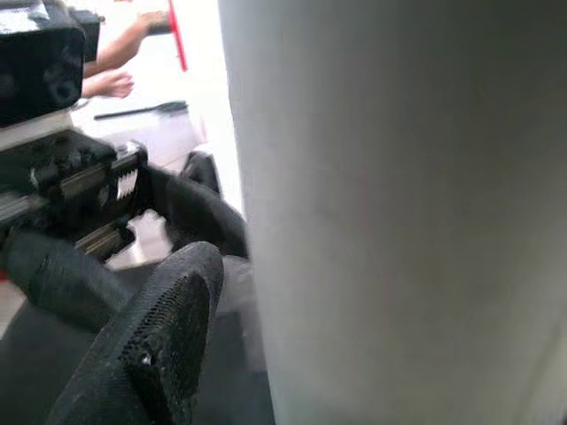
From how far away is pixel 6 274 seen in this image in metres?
0.117

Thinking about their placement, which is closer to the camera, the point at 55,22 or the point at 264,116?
the point at 264,116

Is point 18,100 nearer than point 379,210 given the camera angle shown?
No

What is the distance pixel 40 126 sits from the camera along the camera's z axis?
0.138 m

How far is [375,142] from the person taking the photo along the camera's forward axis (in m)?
0.048

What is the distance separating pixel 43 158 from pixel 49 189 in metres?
0.013

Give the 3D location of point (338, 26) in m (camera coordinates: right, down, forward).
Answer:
(0.007, -0.023, 0.044)

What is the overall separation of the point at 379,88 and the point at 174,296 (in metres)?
0.054

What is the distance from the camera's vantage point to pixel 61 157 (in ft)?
0.435

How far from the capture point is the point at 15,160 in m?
0.125

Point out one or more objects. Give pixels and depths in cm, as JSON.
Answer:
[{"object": "leg", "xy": [399, 212], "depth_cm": 5.1}]

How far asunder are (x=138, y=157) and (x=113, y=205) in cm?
2.4

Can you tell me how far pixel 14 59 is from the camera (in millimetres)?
111

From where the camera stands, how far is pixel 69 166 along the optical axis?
0.131 m

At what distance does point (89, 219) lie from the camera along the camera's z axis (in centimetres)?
15.0

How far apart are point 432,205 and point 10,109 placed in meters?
0.139

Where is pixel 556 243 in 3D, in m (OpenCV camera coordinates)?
(0.040, 0.005, 0.052)

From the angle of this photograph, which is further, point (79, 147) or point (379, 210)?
point (79, 147)
